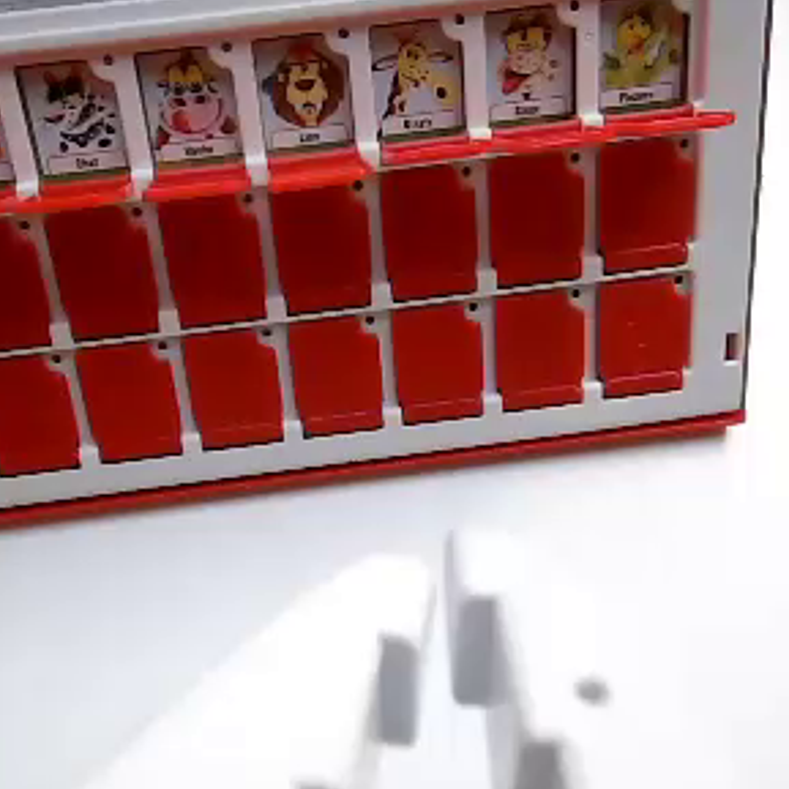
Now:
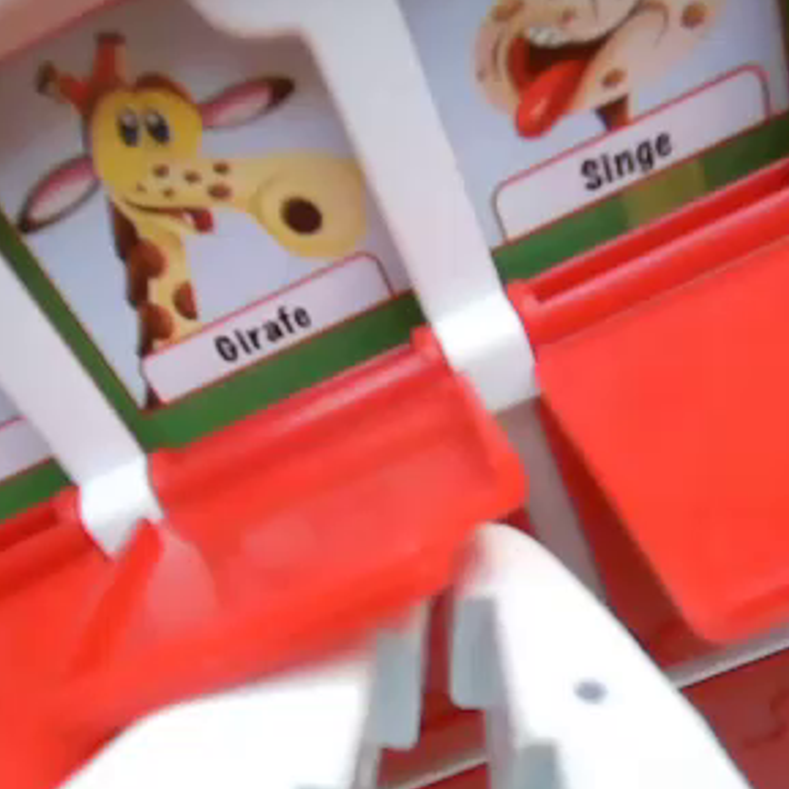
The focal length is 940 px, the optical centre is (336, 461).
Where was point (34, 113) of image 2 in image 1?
[389, 40]
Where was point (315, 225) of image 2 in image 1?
[443, 96]
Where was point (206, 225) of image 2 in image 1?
[416, 85]
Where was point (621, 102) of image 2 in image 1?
[529, 93]
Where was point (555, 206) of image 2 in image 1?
[507, 116]
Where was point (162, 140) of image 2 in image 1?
[416, 59]
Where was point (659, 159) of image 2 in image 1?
[535, 113]
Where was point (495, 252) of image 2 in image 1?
[487, 124]
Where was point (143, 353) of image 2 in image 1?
[385, 116]
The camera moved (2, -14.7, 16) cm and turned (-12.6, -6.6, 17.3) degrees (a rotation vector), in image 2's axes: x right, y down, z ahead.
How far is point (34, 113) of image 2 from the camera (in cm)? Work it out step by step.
Same point in image 1: (389, 40)
Lens distortion: small
Corrected for the turn = (389, 40) rotated by (12.6, 6.6, -17.3) degrees = (331, -254)
Shift in y = -254 - 113 = -367 px
Pixels from centre = -254 - 461 = -715 px
Depth = (focal length * move down - pixels from centre * move ahead) / shift = (940 * (-14.7) - (-715) * 16) / (-367) = (-13818 - (-11440)) / (-367) = -2378 / (-367) = 6.5 cm
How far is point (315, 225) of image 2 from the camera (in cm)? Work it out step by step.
Same point in image 1: (443, 96)
Lens distortion: small
Corrected for the turn = (443, 96) rotated by (12.6, 6.6, -17.3) degrees = (409, -209)
Shift in y = -209 - 225 = -434 px
Pixels from centre = -209 - 461 = -670 px
Depth = (focal length * move down - pixels from centre * move ahead) / shift = (940 * (-14.7) - (-670) * 16) / (-434) = (-13818 - (-10720)) / (-434) = -3098 / (-434) = 7.1 cm
